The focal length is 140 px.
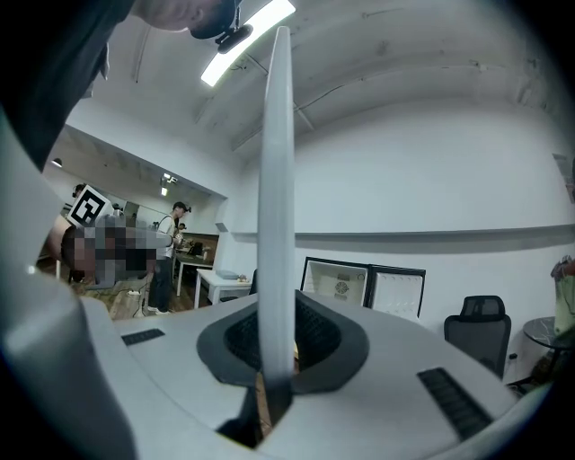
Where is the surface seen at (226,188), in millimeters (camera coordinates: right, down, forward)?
(-1209, -764, 2518)

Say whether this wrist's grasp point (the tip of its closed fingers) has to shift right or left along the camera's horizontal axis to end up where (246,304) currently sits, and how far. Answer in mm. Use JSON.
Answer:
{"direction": "left", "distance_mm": 20}

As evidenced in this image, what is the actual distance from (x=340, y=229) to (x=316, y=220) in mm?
272

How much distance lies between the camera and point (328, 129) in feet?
5.35

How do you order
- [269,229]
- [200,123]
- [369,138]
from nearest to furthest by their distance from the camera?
[269,229]
[369,138]
[200,123]

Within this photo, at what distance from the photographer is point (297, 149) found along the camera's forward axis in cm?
190.2

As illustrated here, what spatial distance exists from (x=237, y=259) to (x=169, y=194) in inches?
162.63

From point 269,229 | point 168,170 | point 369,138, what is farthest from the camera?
point 168,170

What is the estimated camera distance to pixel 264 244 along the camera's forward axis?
6.0 cm

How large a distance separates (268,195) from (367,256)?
1.28 m

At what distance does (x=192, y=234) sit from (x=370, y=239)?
469.4 cm

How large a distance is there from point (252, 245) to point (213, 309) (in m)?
2.18

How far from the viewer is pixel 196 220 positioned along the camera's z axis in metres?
3.90

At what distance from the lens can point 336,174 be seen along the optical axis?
1377 millimetres

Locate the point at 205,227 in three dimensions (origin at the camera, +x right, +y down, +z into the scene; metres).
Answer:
(-2.219, 0.033, 3.336)

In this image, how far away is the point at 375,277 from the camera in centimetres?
56.5

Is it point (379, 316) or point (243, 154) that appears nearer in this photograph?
point (379, 316)

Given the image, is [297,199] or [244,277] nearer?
[297,199]

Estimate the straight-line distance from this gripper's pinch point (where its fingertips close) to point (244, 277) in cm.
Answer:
195.2

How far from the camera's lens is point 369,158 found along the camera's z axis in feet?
3.84

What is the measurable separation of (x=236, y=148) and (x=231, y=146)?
0.24 m

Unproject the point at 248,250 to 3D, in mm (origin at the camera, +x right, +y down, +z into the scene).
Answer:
(-652, 394, 2190)

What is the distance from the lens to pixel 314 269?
36.16 inches

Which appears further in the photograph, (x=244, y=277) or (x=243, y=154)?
(x=243, y=154)

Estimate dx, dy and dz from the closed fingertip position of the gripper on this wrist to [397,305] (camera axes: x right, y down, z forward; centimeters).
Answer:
(58.3, 35.9, 43.0)

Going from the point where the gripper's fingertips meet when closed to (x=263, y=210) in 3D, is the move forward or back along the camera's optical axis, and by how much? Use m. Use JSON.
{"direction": "back", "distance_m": 0.045}

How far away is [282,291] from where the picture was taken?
5.9 cm
